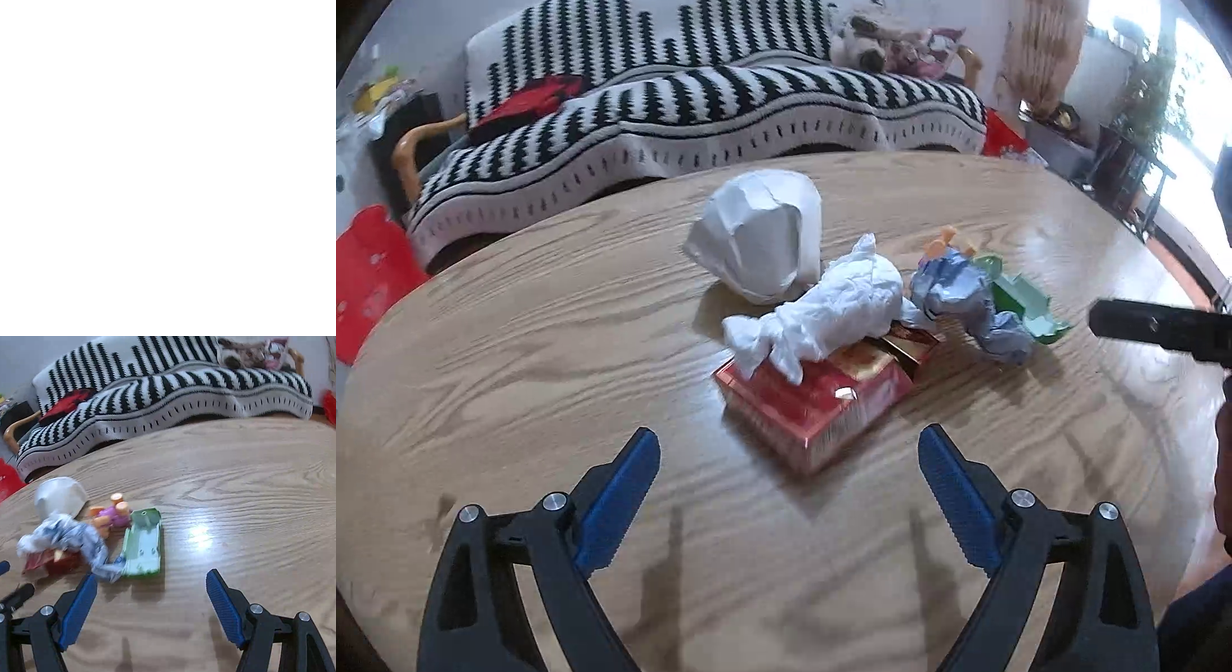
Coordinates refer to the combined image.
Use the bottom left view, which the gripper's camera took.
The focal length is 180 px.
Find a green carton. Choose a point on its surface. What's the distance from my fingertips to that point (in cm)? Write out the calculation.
Where the fingertips would meet: pixel (153, 577), depth ≈ 12.9 cm
Green carton: pixel (144, 541), depth ≈ 18.5 cm
Forward = object depth - fingertip depth = 18.5 - 12.9 = 5.6 cm
Right of the fingertips ≈ -0.9 cm
Down from the fingertips ≈ -2.2 cm
Straight-line distance = √(forward² + right² + down²) = √(5.6² + (-0.9)² + (-2.2)²) = 6.1 cm
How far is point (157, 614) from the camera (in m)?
0.149
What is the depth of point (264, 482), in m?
0.192
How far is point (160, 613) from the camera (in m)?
0.149
